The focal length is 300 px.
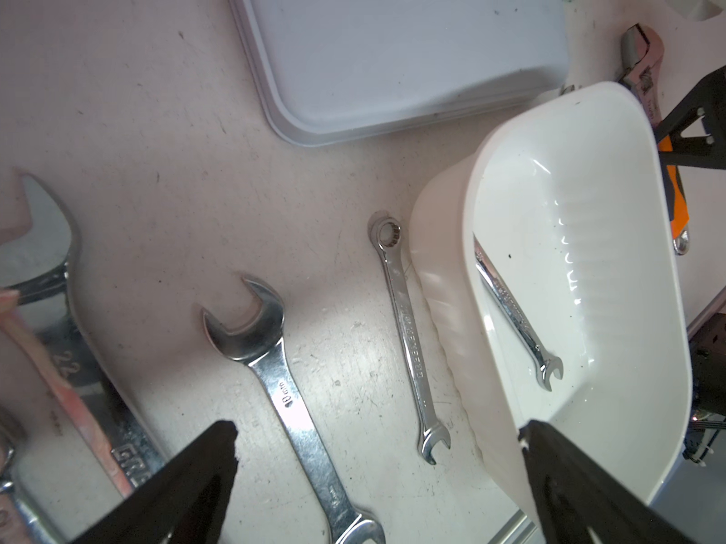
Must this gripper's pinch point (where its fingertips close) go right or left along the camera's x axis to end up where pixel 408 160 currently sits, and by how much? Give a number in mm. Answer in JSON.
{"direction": "right", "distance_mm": 22}

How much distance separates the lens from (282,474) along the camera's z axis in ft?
0.53

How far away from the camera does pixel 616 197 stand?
0.665ft

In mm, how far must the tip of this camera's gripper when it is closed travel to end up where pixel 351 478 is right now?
103

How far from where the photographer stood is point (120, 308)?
0.13 m

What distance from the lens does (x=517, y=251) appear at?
0.22 metres

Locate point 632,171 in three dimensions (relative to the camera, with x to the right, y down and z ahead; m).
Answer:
(0.177, -0.062, 0.189)

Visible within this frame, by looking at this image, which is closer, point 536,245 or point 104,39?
point 104,39

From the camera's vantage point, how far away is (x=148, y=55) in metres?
0.13

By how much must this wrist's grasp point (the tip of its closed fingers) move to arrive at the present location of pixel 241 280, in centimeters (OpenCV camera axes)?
(-6.3, -4.5, 5.3)

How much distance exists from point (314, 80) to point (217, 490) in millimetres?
145

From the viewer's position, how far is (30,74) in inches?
4.62

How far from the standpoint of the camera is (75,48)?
121 mm

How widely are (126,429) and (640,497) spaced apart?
0.964ft

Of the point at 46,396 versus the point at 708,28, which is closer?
the point at 46,396

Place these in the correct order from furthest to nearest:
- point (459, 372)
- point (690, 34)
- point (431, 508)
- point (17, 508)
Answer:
point (690, 34)
point (431, 508)
point (459, 372)
point (17, 508)

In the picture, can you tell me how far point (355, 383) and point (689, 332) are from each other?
0.43 metres

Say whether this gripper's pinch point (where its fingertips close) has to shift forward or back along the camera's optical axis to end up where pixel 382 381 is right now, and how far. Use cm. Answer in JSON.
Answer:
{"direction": "forward", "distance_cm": 8.6}

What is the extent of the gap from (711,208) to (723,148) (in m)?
0.19

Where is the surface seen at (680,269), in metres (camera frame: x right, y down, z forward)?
(0.357, -0.003, 0.322)

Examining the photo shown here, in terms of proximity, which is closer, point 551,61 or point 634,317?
point 551,61

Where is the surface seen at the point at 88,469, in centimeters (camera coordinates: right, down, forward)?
(-11.1, 7.5, 13.0)

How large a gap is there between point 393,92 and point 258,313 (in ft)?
0.39

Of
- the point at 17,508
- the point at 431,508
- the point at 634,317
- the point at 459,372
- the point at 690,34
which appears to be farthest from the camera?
the point at 690,34

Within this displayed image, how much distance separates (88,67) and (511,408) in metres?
0.22

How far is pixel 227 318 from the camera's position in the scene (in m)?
0.15

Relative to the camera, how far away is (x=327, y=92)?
0.14 meters
